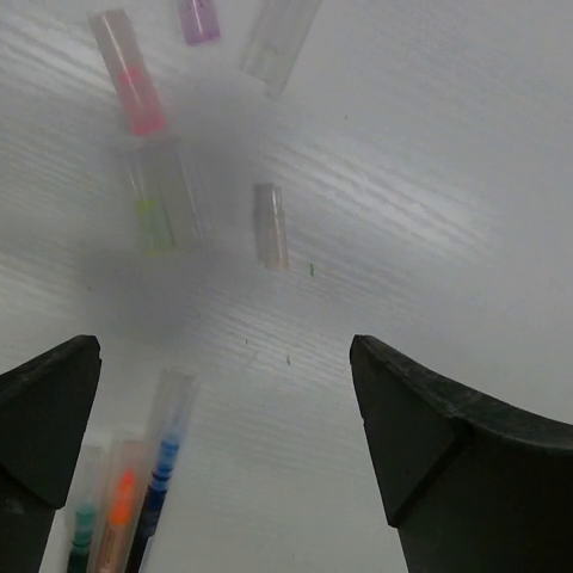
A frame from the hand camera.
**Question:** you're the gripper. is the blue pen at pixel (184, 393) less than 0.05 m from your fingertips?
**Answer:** No.

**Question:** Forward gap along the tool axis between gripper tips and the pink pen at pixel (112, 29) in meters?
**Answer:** 0.088 m.

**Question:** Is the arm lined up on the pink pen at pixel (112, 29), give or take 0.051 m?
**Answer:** No.

